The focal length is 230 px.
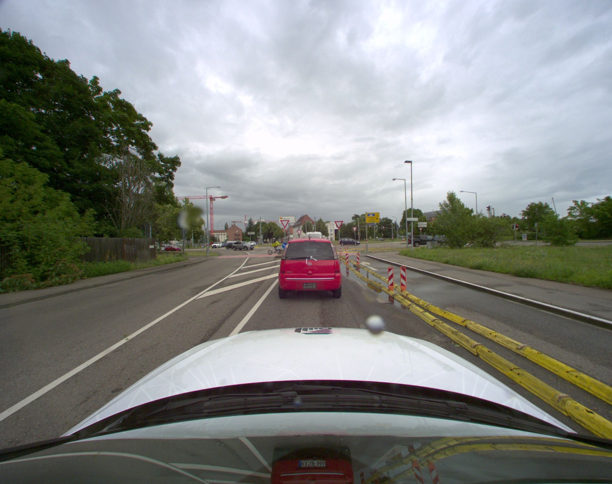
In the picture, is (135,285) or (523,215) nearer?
(135,285)

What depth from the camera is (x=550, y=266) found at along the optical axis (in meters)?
8.67

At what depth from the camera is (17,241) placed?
859cm

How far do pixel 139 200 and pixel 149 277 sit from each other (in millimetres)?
8703

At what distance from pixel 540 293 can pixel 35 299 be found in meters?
14.5

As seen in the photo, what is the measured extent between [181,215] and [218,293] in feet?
111

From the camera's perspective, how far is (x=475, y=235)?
22.9m

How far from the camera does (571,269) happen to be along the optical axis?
8.01m

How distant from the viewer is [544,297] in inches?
212

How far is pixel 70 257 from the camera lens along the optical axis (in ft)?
32.2

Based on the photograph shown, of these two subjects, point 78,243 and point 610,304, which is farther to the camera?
point 78,243

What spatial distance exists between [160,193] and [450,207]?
29.7 m

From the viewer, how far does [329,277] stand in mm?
5749

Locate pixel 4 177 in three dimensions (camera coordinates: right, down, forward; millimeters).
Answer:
(-13808, -2823, 10345)

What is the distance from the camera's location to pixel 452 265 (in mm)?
11416

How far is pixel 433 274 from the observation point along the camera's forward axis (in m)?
9.41

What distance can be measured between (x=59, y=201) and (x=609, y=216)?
70999 mm

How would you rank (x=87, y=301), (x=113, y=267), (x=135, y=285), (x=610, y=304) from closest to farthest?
1. (x=610, y=304)
2. (x=87, y=301)
3. (x=135, y=285)
4. (x=113, y=267)

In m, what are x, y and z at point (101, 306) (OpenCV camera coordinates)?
(-5.53, 1.71, 6.07)

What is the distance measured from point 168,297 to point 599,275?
11973 mm

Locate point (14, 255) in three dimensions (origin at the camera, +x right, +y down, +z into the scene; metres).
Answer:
(-11.25, 0.55, 8.70)

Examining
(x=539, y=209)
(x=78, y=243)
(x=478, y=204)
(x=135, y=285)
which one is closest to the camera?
(x=135, y=285)

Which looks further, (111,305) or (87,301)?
(87,301)
